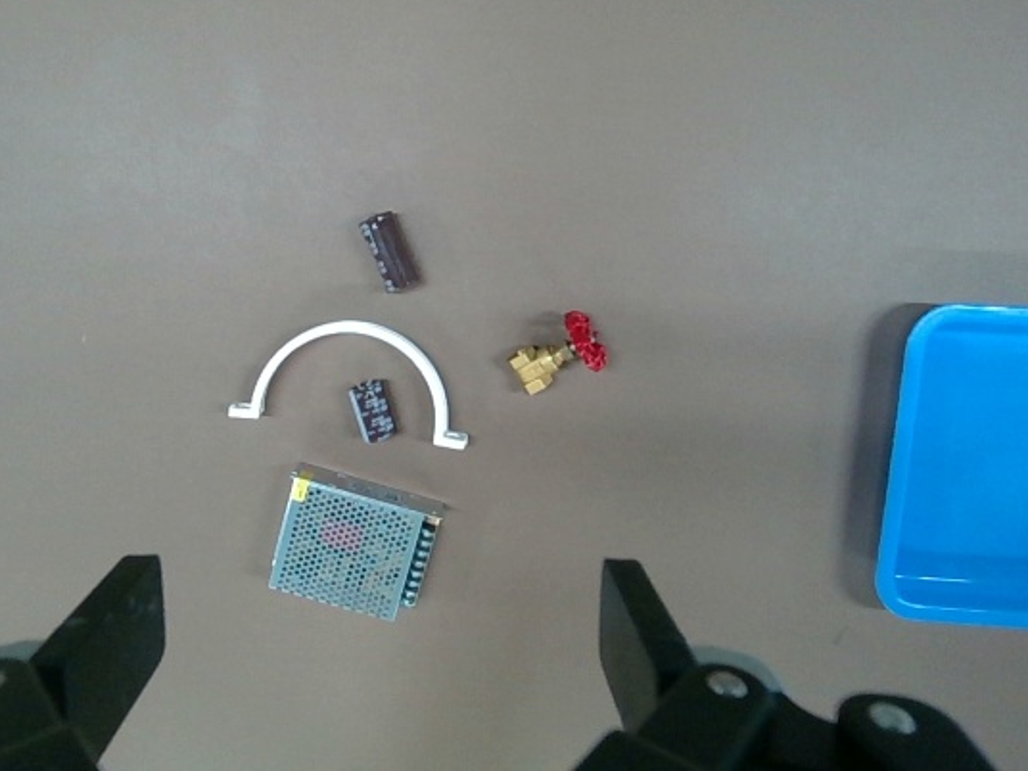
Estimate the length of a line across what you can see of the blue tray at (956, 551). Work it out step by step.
Actual span ≈ 26.3 cm
Opposite edges: (956, 305), (956, 622)
Span in pixels = 622 - 305 = 317 px
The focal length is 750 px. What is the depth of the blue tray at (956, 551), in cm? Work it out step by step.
Depth = focal length × actual span / span in pixels = 750 × 26.3 / 317 = 62.2 cm
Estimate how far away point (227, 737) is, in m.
0.68
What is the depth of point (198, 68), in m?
0.61
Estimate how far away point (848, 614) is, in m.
0.64
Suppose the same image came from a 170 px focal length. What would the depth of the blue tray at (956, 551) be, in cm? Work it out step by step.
Depth = focal length × actual span / span in pixels = 170 × 26.3 / 317 = 14.1 cm
